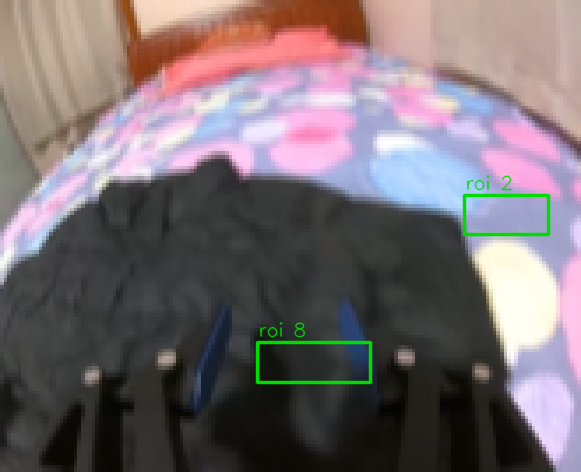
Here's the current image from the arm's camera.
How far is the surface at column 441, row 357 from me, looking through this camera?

Somewhere near 0.127 metres.

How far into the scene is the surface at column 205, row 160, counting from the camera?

Roughly 0.313 metres.

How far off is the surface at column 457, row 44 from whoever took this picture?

Looks like 0.503 metres.

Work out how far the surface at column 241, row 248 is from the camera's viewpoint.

I'd estimate 0.219 metres.

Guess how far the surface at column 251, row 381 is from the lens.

0.140 metres from the camera.

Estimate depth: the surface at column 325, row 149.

Its depth is about 0.353 metres.

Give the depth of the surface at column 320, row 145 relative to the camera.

About 0.365 metres from the camera.

